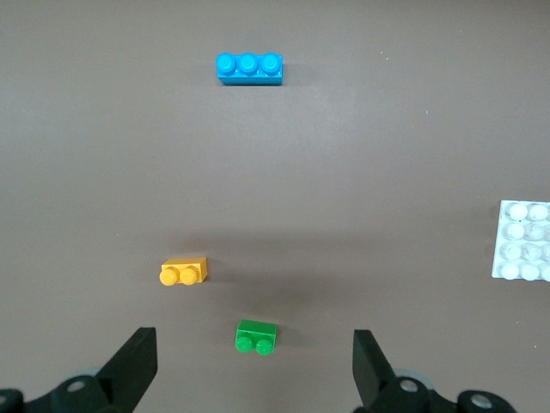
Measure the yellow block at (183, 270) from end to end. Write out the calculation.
True span ≈ 6.9 cm
Edges: (160, 272), (206, 270)
Span in the image = √((206 − 160)² + (272 − 270)²) = 46 px
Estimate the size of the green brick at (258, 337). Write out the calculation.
True span ≈ 6.2 cm
Edges: (236, 334), (274, 340)
Span in the image = √((274 − 236)² + (340 − 334)²) = 38 px
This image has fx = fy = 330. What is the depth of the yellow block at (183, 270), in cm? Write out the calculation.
Depth = focal length × true span / span in the image = 330 × 6.9 / 46 = 49.5 cm
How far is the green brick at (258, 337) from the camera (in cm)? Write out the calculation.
Depth = focal length × true span / span in the image = 330 × 6.2 / 38 = 53.8 cm
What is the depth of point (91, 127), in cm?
53.2
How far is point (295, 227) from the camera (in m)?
0.543
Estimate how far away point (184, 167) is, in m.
0.536
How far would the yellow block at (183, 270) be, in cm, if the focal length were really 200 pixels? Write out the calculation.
Depth = focal length × true span / span in the image = 200 × 6.9 / 46 = 30.0 cm
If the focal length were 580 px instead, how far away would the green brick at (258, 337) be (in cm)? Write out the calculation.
Depth = focal length × true span / span in the image = 580 × 6.2 / 38 = 94.6 cm
